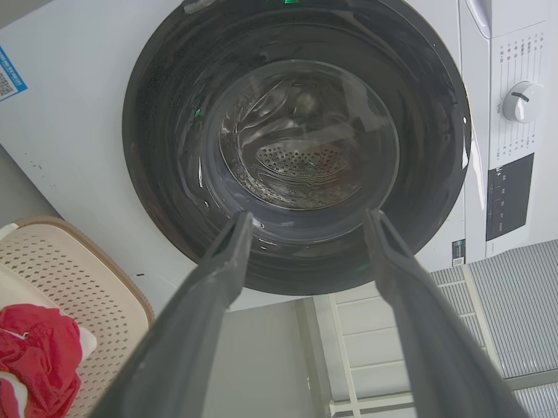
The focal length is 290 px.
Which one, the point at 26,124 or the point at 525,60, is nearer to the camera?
the point at 525,60

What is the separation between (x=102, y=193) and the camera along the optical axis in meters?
0.524

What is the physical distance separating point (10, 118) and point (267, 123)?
395 mm

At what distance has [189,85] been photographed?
38.9 centimetres

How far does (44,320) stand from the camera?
46.0 centimetres

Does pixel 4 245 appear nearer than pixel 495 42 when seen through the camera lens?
No

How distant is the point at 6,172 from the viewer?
51.3 cm

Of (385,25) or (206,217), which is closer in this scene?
(385,25)

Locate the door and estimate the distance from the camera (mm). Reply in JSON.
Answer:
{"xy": [164, 145], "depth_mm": 432}

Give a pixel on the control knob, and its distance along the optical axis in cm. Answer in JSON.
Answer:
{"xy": [521, 102], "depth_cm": 35.8}

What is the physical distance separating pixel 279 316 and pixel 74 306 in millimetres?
1192

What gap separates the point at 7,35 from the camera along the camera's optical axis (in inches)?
15.80

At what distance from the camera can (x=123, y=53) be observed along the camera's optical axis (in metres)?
0.397

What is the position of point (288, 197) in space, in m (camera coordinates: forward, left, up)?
(0.549, -0.019, 0.023)

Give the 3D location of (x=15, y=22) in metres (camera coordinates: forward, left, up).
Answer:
(0.392, 0.352, 0.250)

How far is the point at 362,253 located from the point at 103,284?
0.444 meters

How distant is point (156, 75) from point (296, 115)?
205 mm

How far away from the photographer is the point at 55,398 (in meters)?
0.405

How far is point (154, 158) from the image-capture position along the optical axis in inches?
17.33
